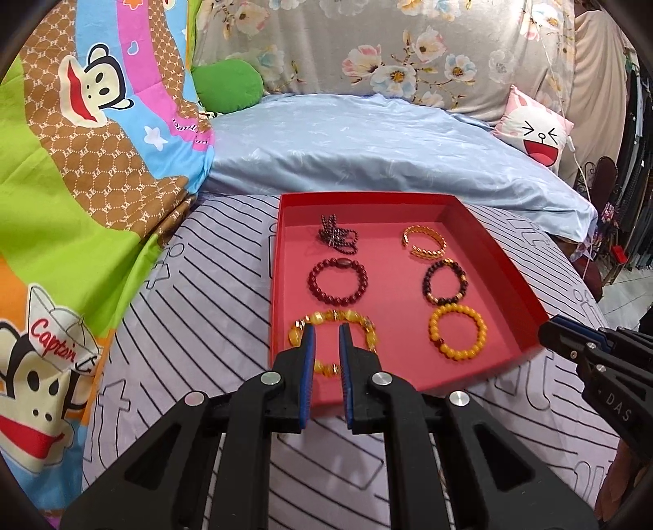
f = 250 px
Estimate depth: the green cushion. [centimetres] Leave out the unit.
74.4

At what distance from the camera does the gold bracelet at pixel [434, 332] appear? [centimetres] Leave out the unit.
20.8

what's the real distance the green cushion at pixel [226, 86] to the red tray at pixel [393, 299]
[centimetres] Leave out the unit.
100.1

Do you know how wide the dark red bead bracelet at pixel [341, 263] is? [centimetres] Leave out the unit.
6.0

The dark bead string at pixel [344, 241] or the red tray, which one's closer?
red tray

